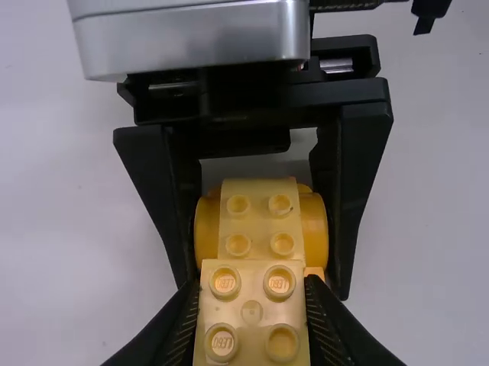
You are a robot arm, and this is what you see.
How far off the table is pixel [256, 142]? It's 26 mm up.
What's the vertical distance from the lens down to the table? It's 142 mm up.
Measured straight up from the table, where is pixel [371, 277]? Its height is 0 mm.
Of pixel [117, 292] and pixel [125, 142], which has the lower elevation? Pixel [117, 292] is lower.
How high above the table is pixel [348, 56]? It's 72 mm up.
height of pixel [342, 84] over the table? It's 75 mm up.
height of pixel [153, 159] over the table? Its height is 60 mm.
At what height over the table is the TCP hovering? The drop is 44 mm.
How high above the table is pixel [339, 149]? It's 60 mm up.
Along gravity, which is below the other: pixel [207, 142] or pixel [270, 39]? It's pixel [207, 142].
